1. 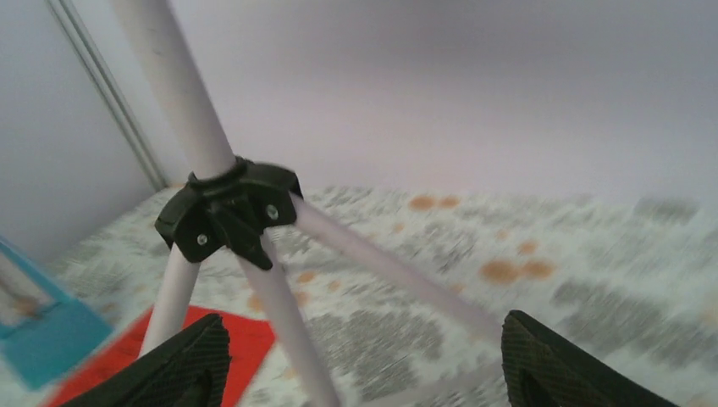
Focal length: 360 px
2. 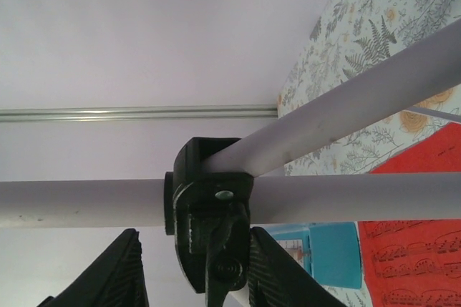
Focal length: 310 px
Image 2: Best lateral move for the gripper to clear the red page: left.
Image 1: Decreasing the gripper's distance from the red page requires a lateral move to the left.
